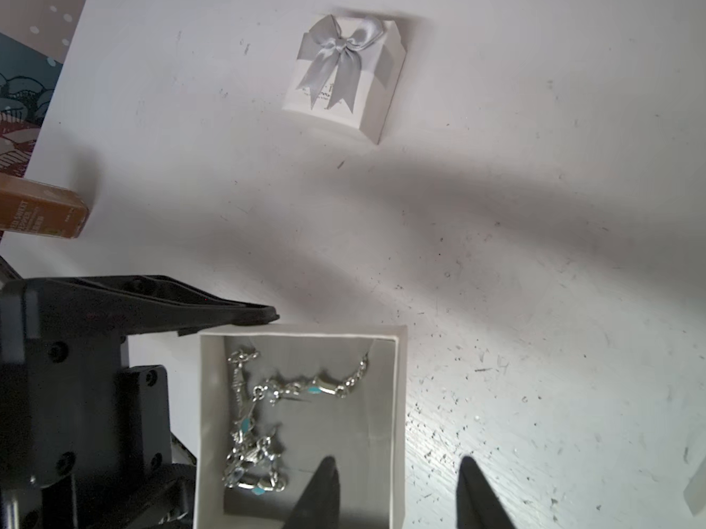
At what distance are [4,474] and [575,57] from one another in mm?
349

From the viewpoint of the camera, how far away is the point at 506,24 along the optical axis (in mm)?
250

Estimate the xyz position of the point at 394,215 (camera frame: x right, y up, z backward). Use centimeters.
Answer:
(3.4, 3.5, -27.7)

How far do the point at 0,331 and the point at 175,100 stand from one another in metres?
0.32

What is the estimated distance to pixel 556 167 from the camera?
22.6cm

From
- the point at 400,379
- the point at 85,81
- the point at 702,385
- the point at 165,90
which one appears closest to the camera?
the point at 400,379

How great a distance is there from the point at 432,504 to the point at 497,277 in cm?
15.8

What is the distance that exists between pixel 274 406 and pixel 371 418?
36 mm

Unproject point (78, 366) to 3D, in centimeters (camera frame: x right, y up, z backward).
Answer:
(-10.9, -3.9, -15.9)

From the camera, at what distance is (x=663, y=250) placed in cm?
19.4

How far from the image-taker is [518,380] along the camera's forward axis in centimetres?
22.6

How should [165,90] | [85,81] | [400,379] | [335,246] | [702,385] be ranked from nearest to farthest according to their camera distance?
[400,379]
[702,385]
[335,246]
[165,90]
[85,81]

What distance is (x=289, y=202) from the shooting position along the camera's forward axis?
0.32 meters

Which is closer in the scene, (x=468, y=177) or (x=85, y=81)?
(x=468, y=177)

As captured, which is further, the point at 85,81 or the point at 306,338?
the point at 85,81

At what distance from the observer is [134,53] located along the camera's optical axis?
1.440 feet

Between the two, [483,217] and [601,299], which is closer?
[601,299]

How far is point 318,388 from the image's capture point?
0.13m

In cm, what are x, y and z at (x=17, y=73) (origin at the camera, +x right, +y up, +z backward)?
(-43.0, 23.0, -52.8)

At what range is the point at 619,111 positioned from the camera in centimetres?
21.1

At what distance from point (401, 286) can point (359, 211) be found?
0.07 m

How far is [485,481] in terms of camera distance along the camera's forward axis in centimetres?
8.0

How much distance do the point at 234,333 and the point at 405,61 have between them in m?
0.25
